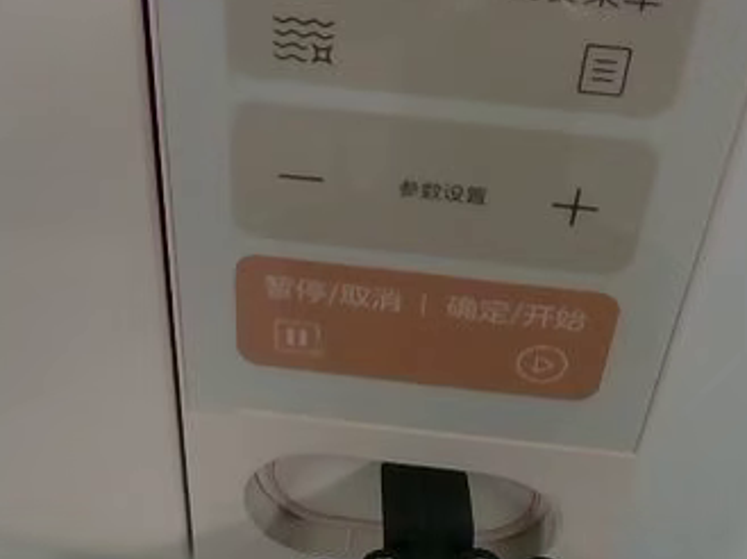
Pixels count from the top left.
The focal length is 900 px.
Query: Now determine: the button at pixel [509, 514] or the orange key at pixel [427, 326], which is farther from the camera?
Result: The button.
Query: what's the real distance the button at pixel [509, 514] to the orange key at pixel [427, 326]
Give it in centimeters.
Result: 5.5 centimeters.
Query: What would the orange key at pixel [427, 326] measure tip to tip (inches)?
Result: 2.3 inches.
